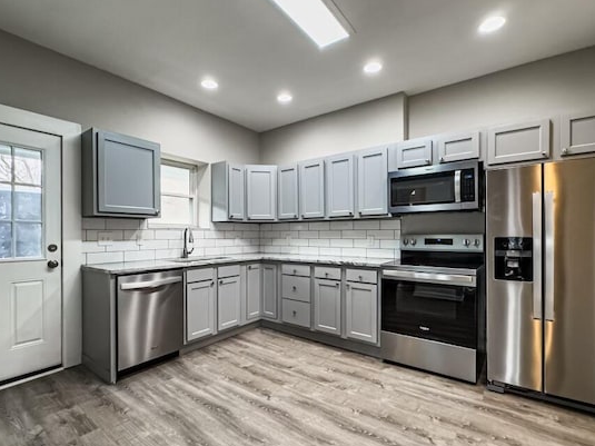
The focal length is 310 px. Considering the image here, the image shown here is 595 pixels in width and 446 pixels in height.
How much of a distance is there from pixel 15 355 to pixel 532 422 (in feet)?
13.0

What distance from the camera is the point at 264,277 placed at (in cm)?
414

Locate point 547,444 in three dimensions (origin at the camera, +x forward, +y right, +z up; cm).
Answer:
(186, 150, -133)

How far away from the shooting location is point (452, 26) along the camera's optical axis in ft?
8.57

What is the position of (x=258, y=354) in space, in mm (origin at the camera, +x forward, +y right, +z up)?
(3237, -415, -1390)

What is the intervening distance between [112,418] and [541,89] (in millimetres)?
4539

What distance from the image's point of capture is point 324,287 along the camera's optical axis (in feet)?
11.8

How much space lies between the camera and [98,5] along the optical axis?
2326 mm

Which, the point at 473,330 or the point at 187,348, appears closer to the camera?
the point at 473,330

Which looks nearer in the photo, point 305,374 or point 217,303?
point 305,374

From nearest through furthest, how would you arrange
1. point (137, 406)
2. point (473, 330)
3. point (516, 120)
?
1. point (137, 406)
2. point (473, 330)
3. point (516, 120)

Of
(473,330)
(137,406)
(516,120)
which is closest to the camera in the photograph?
(137,406)

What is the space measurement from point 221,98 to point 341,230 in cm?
223

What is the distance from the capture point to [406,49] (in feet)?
9.60

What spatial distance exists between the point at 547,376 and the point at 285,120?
408cm

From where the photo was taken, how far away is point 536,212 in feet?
7.85

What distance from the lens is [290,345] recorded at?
3536 mm

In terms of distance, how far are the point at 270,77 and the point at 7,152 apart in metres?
2.47

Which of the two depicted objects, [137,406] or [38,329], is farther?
[38,329]

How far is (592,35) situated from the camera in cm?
277

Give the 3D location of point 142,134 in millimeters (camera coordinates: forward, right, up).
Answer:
(3536, -1736, 986)

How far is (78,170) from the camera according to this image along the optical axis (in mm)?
2988

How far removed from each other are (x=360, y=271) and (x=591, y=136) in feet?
6.89
